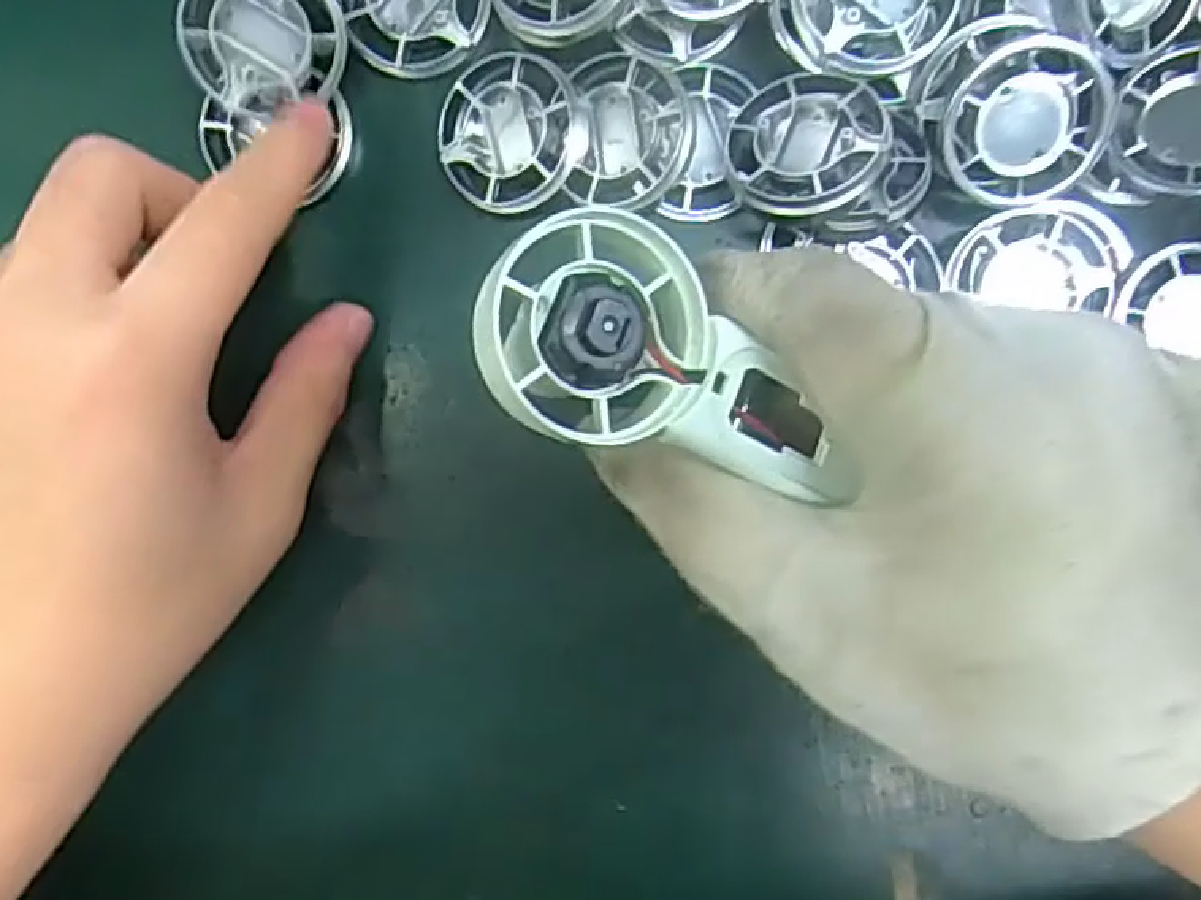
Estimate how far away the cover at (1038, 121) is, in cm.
23.3
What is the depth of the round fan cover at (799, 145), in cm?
23.3
